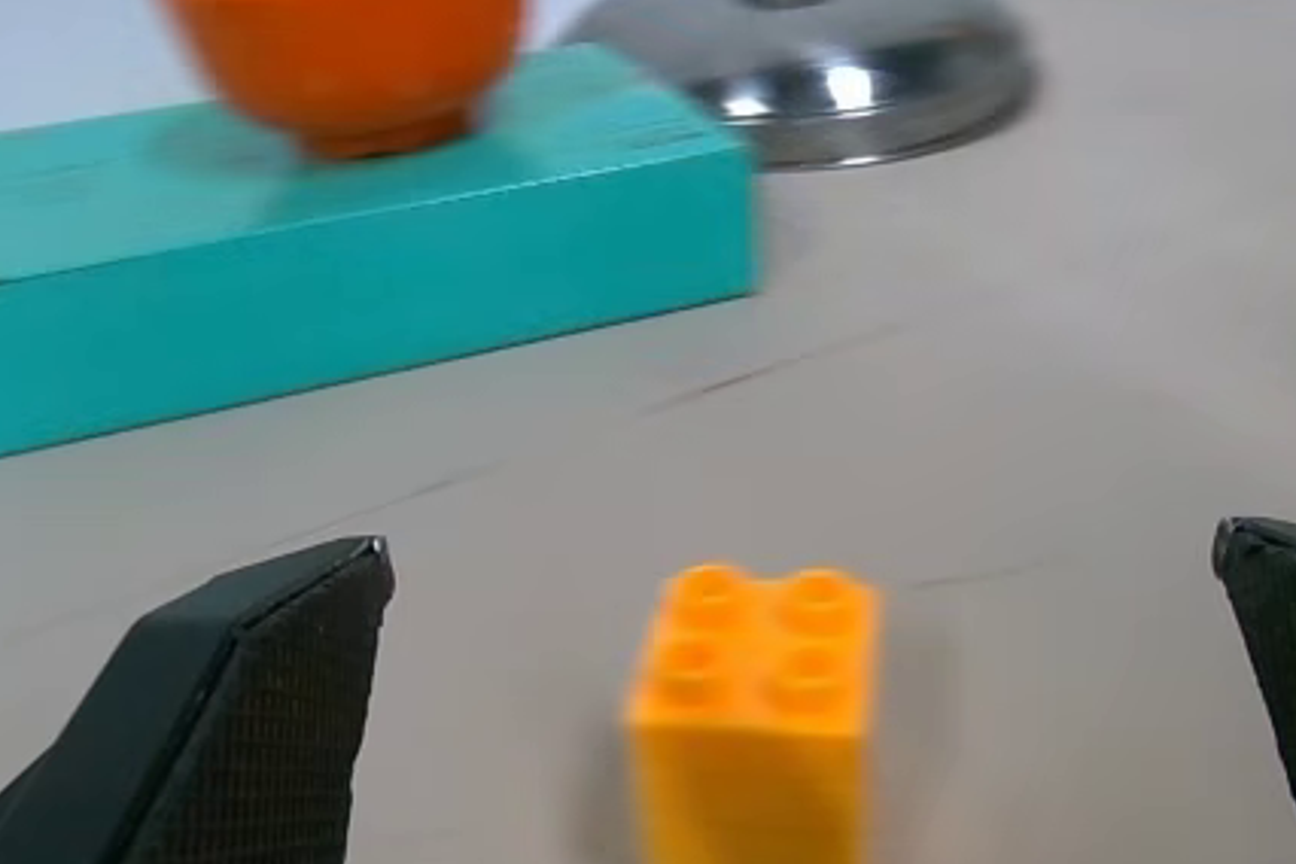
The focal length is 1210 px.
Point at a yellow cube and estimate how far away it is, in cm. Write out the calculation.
Location: (746, 716)
Edges: (627, 732), (867, 745)
Span in the image = sqrt((867 - 627)^2 + (745 - 732)^2) = 240 px
True span ≈ 3.0 cm
Depth = focal length * true span / span in the image = 1210 * 3.0 / 240 = 15.1 cm
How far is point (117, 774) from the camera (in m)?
0.063
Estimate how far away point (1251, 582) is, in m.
0.097
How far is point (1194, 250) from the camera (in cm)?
35.5
